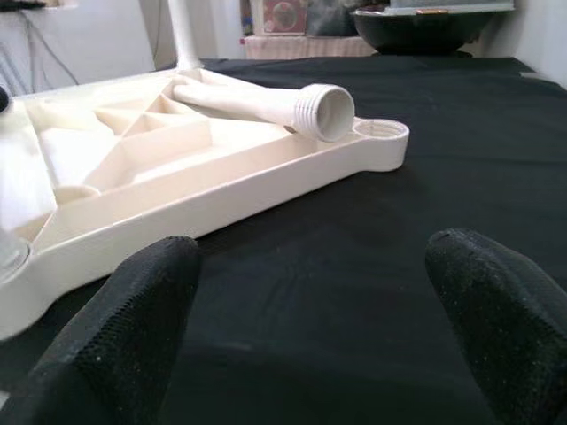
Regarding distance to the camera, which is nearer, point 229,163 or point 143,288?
point 143,288

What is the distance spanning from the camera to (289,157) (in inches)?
13.56

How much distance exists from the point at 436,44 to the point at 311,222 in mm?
784

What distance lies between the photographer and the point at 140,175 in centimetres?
36.3

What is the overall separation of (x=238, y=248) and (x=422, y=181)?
19.6cm

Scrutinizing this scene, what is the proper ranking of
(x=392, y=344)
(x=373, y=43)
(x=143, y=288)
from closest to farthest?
(x=143, y=288) → (x=392, y=344) → (x=373, y=43)

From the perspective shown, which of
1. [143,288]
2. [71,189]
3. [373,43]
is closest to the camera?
[143,288]

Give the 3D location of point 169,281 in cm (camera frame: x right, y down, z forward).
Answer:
(-2.5, 1.7, 8.0)

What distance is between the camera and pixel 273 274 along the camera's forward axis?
0.25 metres

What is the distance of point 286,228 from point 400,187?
0.13 m

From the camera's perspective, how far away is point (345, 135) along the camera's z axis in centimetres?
33.7

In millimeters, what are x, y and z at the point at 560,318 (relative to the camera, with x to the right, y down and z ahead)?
(47, 19, 60)

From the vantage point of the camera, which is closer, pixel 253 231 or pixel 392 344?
pixel 392 344

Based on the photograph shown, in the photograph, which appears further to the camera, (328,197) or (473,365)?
(328,197)

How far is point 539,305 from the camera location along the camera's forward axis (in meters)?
0.06

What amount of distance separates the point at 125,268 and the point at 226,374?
0.475 ft

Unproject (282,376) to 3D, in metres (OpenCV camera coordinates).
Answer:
(0.000, 0.093, 0.195)

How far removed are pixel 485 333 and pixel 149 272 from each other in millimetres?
72

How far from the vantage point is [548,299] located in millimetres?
64

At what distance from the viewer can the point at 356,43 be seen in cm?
102.0

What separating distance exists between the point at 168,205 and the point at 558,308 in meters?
0.23

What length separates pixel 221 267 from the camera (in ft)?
0.85

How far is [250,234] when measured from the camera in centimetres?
29.0
